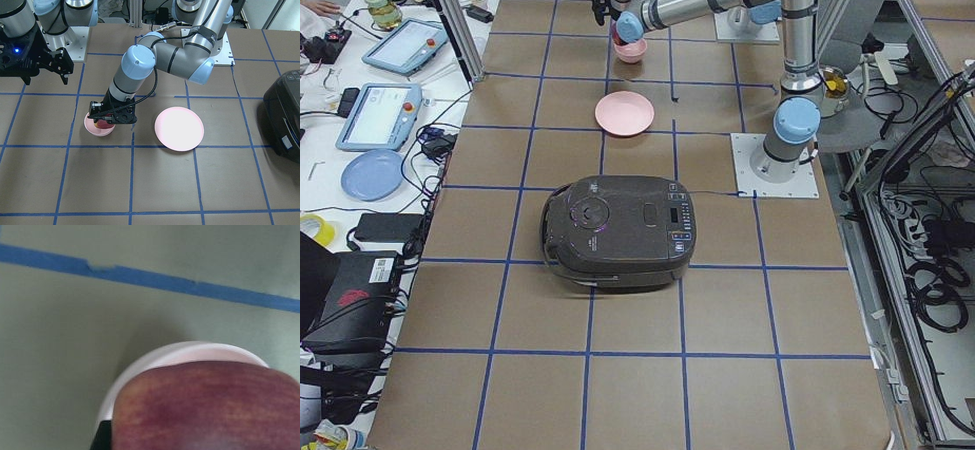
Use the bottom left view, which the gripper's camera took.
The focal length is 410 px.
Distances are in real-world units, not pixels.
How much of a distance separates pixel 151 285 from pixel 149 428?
133 mm

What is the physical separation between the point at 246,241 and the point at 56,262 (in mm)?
125

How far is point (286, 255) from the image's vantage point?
0.285 metres

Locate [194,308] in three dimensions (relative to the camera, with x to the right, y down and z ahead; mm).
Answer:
(30, -19, 273)

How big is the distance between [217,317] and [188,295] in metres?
0.028

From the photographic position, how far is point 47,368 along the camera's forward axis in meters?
0.252

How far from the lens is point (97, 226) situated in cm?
24.0

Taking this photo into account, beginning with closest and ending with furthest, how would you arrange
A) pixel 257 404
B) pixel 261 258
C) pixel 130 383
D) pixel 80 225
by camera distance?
pixel 257 404 → pixel 130 383 → pixel 80 225 → pixel 261 258

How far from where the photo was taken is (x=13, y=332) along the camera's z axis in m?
0.241

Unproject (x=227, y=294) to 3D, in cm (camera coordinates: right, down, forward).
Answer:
(5.4, -3.0, 27.8)

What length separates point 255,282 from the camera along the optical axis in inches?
11.13

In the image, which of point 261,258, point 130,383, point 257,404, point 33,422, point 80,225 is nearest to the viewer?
point 257,404

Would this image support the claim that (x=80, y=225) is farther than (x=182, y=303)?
No

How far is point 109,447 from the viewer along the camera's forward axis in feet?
0.432

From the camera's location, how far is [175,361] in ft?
0.742

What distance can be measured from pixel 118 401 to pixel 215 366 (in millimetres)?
40

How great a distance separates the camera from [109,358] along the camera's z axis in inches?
10.36

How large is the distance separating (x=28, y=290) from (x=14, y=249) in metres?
0.023

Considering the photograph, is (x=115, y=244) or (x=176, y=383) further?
(x=115, y=244)

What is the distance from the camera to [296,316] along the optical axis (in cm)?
30.1

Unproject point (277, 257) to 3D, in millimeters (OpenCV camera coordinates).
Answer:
(89, -56, 283)

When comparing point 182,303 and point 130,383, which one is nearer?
point 130,383

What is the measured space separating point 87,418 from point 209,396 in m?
0.142
